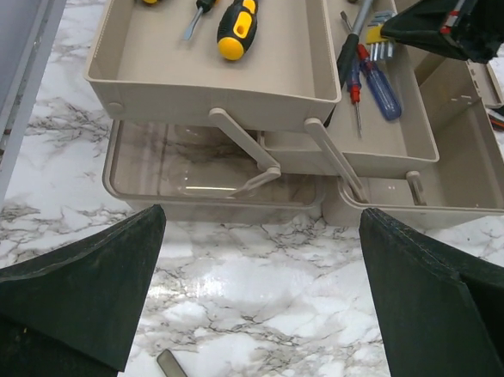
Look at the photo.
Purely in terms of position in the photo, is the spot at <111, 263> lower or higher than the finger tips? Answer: lower
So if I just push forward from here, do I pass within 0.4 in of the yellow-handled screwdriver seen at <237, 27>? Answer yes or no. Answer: no
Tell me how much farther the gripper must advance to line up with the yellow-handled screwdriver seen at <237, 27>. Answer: approx. 7.1 in
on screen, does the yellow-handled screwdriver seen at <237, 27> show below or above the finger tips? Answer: above
